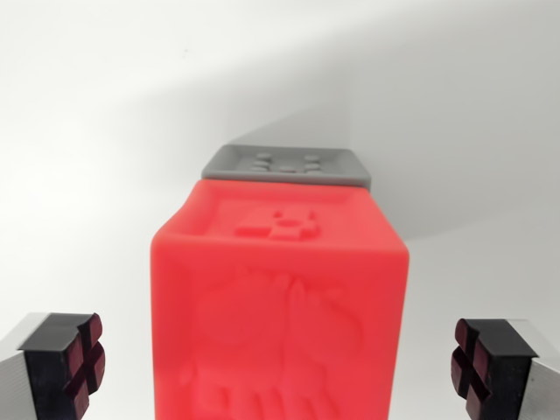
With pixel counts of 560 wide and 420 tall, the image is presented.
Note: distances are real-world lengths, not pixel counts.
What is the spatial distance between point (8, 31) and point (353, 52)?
139mm

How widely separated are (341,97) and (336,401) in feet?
0.41

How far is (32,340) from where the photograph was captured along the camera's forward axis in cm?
9.2

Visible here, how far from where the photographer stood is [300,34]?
7.05 inches

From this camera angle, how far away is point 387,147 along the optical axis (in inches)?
7.58

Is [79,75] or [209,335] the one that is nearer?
[209,335]

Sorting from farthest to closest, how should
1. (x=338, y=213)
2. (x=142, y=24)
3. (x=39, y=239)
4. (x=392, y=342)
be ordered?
(x=39, y=239) > (x=142, y=24) > (x=338, y=213) > (x=392, y=342)

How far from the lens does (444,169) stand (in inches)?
7.70

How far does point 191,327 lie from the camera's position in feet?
0.32

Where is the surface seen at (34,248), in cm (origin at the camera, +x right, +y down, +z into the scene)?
(-11.6, 1.7, 20.5)

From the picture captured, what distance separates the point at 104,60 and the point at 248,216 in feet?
0.37

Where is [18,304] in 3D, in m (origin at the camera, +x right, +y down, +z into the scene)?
(-0.128, 0.045, 0.213)

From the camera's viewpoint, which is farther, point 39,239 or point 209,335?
point 39,239

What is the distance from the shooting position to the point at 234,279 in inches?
3.69

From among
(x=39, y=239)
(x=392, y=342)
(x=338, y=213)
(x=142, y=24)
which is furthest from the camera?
(x=39, y=239)

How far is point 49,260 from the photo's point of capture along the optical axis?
207mm

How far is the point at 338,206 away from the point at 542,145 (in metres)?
0.12

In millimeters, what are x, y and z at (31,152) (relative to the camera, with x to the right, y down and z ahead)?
(-110, -25, 192)

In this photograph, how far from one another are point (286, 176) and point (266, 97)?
56 mm

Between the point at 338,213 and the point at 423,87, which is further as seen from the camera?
the point at 423,87

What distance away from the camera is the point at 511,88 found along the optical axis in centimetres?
18.6

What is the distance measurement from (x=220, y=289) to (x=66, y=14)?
0.474ft

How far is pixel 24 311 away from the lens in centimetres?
21.4
